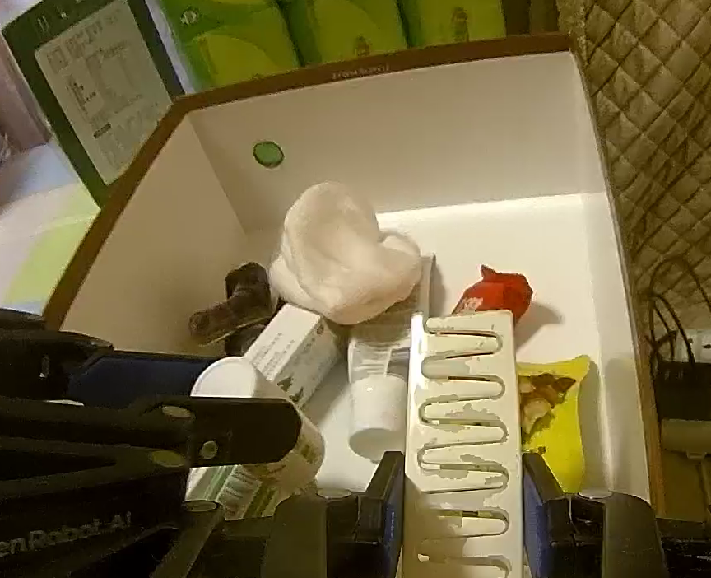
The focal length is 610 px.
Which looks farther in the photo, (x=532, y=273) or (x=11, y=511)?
(x=532, y=273)

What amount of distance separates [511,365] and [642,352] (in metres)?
0.060

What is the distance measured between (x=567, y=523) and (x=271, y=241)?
361mm

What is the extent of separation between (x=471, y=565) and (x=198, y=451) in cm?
6.9

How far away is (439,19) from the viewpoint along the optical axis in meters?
0.446

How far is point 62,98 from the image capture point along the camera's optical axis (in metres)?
0.481

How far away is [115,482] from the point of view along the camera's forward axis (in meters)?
0.100

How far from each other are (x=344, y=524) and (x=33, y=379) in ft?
0.375

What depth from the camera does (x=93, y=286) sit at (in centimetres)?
29.1

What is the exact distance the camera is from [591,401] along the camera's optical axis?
0.892 ft

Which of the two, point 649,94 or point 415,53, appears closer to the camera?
point 415,53

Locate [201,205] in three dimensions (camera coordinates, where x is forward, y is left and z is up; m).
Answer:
(0.397, 0.102, 0.055)

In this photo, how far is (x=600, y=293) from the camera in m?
0.292

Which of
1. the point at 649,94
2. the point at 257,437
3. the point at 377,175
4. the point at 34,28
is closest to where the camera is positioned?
the point at 257,437

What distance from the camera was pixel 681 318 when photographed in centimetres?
64.2

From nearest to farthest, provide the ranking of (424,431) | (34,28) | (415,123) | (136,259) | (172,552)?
(172,552)
(424,431)
(136,259)
(415,123)
(34,28)

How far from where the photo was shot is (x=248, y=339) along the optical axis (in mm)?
339

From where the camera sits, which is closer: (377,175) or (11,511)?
(11,511)

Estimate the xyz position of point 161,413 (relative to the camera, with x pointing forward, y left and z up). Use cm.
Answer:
(13.8, 4.6, -2.8)

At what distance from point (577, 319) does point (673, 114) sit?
31.2 centimetres

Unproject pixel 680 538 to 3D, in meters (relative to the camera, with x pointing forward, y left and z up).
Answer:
(0.076, -0.046, -0.036)

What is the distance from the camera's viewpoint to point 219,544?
0.085m

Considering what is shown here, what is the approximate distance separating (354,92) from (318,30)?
0.386 feet
